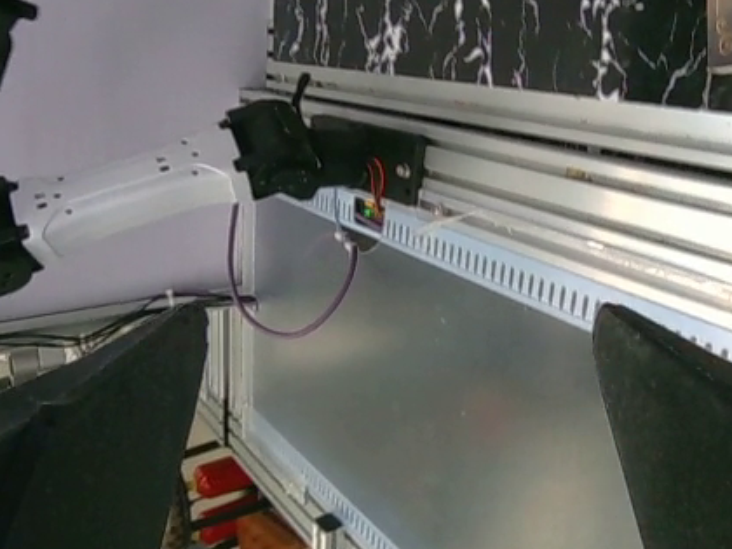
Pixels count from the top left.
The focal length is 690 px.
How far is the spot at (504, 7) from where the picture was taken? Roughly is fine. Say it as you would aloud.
Five hundred thirty-seven millimetres
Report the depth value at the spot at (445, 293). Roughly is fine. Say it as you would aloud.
Six hundred forty-five millimetres
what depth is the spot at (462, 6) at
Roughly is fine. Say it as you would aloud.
Five hundred seventy-seven millimetres
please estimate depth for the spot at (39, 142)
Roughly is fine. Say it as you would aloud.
Eight hundred twenty-seven millimetres
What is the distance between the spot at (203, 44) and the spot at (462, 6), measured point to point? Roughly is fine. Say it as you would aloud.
Four hundred forty-seven millimetres
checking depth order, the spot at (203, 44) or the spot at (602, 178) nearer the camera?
The spot at (602, 178)
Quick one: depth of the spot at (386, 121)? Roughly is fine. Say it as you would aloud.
Six hundred ninety-one millimetres
